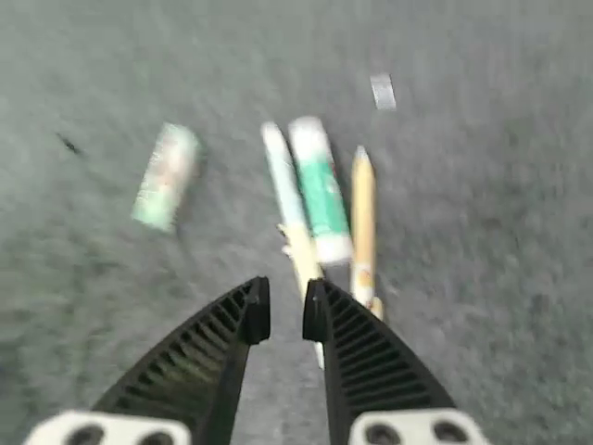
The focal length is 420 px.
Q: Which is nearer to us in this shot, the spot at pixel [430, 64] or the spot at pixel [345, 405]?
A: the spot at pixel [345, 405]
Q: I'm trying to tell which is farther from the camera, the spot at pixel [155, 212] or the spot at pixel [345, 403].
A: the spot at pixel [155, 212]
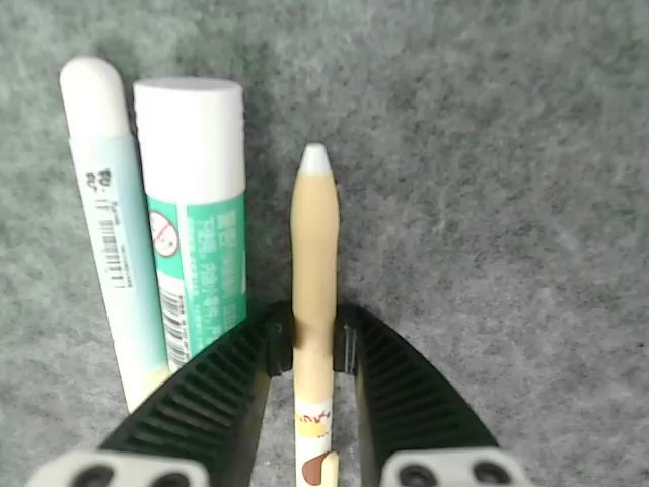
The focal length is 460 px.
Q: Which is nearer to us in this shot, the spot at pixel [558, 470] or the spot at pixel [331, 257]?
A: the spot at pixel [331, 257]
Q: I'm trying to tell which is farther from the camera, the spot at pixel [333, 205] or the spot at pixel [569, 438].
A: the spot at pixel [569, 438]
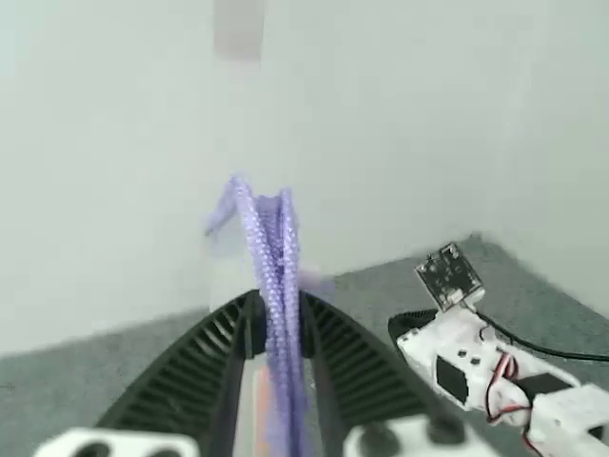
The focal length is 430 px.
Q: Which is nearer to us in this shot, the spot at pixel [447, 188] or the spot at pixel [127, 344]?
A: the spot at pixel [127, 344]
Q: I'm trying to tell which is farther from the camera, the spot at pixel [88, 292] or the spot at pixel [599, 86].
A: the spot at pixel [599, 86]
